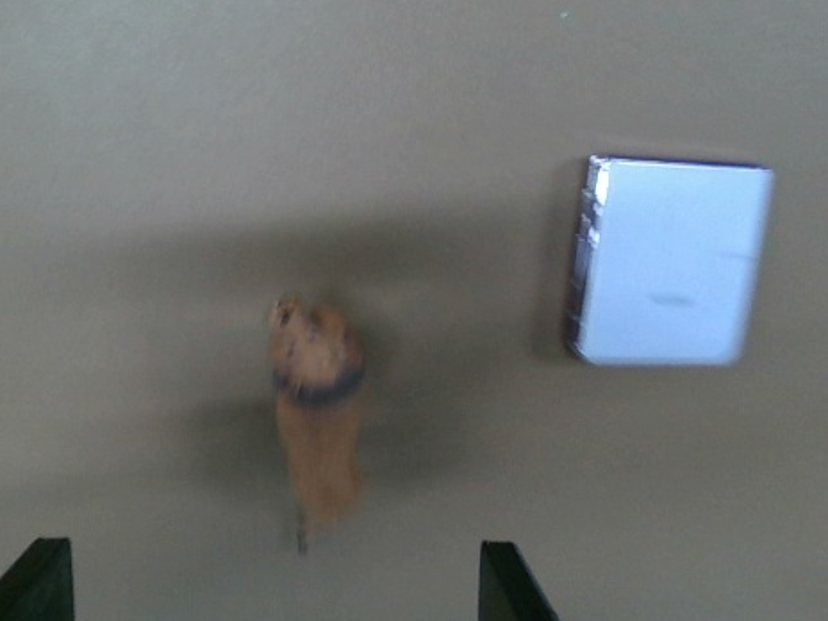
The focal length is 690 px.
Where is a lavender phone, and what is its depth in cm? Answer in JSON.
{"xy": [670, 263], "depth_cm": 27.2}
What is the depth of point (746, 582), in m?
0.325
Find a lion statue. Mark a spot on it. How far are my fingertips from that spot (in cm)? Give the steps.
Where the fingertips would meet: at (278, 556), depth ≈ 16.4 cm
Lion statue: at (320, 423), depth ≈ 23.9 cm
Forward = object depth - fingertip depth = 23.9 - 16.4 = 7.5 cm
Right of the fingertips ≈ 1.0 cm
Down from the fingertips ≈ -1.8 cm
Total distance = √(forward² + right² + down²) = √(7.5² + 1.0² + (-1.8)²) = 7.8 cm
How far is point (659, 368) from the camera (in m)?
0.296
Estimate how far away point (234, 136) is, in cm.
26.1
